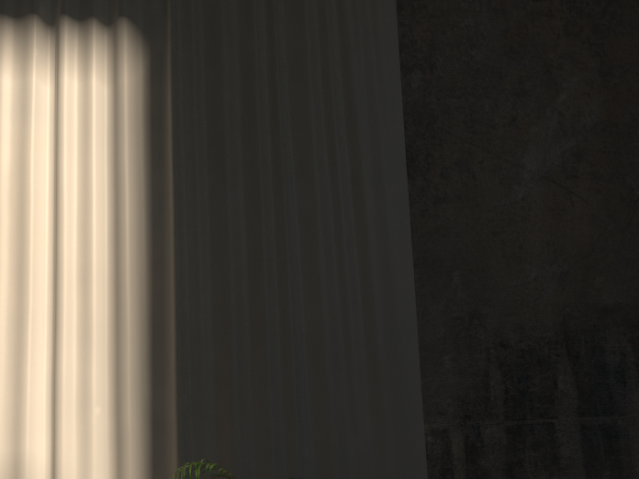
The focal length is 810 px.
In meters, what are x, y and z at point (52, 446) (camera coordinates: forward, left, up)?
(4.88, 1.64, -1.27)

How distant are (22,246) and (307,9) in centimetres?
256

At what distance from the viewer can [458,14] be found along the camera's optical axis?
629 centimetres

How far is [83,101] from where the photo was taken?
5.52 metres

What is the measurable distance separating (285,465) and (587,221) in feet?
9.36

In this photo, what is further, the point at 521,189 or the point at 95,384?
the point at 521,189

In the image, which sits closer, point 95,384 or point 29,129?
point 95,384

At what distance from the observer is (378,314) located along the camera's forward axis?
5364 mm

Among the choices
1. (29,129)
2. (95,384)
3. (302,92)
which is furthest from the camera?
(302,92)

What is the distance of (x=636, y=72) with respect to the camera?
638cm

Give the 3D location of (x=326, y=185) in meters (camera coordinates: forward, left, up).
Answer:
(5.59, -0.05, 0.36)

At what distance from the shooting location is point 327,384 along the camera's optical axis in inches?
204

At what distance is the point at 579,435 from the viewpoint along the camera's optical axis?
551 centimetres

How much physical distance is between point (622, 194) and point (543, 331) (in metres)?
1.25

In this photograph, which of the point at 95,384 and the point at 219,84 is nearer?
the point at 95,384

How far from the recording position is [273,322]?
5.24m

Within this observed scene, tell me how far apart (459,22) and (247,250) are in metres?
2.46

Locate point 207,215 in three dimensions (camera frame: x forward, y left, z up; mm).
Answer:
(5423, 748, 157)

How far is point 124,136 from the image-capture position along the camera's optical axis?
5.45 meters

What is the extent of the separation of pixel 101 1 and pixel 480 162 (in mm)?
2885

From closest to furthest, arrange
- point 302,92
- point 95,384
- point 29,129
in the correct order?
1. point 95,384
2. point 29,129
3. point 302,92

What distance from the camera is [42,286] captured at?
5.18 meters

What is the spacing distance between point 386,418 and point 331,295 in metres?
0.89
